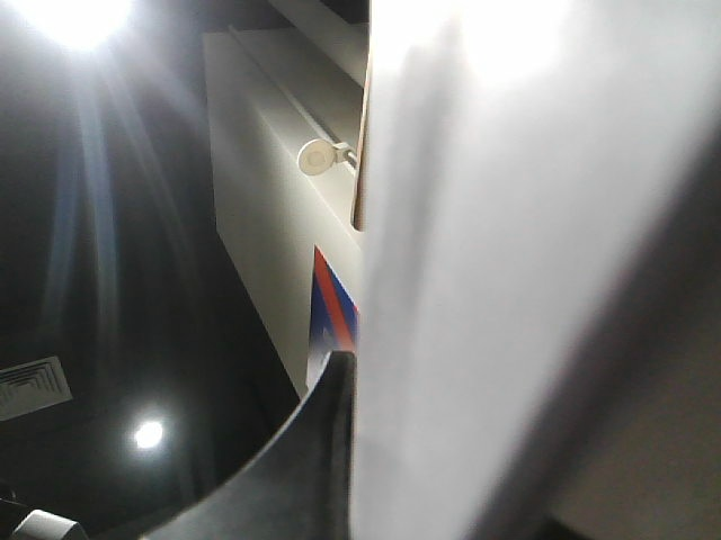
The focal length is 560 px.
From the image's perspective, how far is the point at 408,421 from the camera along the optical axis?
61 millimetres

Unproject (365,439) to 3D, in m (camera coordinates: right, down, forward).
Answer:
(0.001, 0.024, 0.071)

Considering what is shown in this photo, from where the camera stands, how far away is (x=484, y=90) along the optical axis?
0.044 m

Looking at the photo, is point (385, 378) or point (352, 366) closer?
point (385, 378)

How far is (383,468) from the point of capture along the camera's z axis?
0.067 metres

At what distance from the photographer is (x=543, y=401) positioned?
0.152ft

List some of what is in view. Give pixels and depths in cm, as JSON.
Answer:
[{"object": "white paper", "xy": [496, 260], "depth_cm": 4.5}]

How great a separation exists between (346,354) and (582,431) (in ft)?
0.184

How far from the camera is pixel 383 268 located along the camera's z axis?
6.1 cm

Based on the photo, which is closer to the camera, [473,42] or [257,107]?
[473,42]

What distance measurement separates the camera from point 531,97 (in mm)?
41

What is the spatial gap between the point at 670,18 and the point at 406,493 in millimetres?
52

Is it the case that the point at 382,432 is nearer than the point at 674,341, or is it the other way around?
the point at 382,432

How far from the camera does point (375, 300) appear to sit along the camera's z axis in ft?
0.207

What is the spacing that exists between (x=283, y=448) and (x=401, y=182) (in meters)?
0.044

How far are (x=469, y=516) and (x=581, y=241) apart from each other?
1.25 inches

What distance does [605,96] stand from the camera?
0.037m

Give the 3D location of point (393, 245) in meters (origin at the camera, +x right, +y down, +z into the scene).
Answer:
(0.004, -0.001, 0.061)
